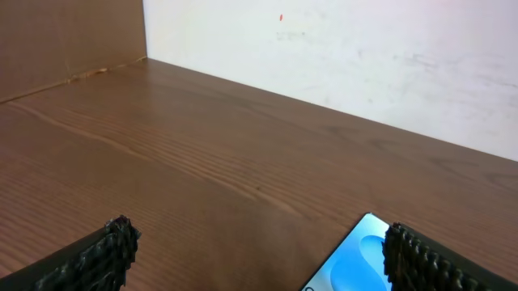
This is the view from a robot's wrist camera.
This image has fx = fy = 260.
In the camera on the hand, the phone at (350, 272) is how much up or down from the gripper center line?
(1) down by 16 cm
(2) up by 16 cm
=> (1) down by 16 cm
How far laterally do the gripper fingers have to travel to be aligned with the phone at (350, 272)?
(1) left by 9 cm
(2) right by 9 cm
=> (2) right by 9 cm
In the direction the gripper is pointing, how far off is the phone at (350, 272)?
(1) 11 cm
(2) 16 cm
=> (1) 11 cm
